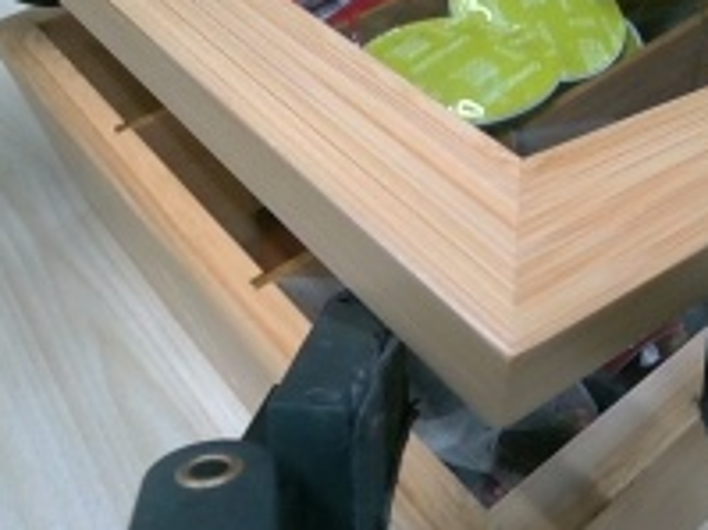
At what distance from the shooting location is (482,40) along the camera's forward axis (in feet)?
0.649

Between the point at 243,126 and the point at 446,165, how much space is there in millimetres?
27

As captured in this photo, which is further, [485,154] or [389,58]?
[389,58]

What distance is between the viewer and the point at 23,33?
244 mm

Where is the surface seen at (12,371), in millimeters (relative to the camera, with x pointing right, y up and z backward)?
(-104, -33, -260)

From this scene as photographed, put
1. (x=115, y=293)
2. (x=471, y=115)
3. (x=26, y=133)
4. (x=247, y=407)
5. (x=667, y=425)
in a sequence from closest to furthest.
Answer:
(x=667, y=425) < (x=471, y=115) < (x=247, y=407) < (x=115, y=293) < (x=26, y=133)

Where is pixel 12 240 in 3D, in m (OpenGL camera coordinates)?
(-0.120, 0.009, -0.302)

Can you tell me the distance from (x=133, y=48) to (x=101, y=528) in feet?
0.441

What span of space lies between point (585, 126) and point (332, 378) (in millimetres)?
124

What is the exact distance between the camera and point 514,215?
8.7cm

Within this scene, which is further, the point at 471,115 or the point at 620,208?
the point at 471,115

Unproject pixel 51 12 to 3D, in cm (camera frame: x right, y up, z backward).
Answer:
(-8.9, 7.6, -25.3)

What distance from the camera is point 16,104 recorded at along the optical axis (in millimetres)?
362

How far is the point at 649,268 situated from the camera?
8.0 centimetres

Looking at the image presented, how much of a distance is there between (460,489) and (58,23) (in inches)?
8.05

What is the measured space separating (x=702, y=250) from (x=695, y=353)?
44 millimetres

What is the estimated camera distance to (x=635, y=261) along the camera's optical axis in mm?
81

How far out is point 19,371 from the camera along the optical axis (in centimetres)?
25.9

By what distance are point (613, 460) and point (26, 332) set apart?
0.687ft

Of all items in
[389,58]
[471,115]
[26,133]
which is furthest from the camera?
[26,133]

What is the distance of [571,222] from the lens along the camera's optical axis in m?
0.086

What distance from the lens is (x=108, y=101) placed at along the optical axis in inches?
8.69
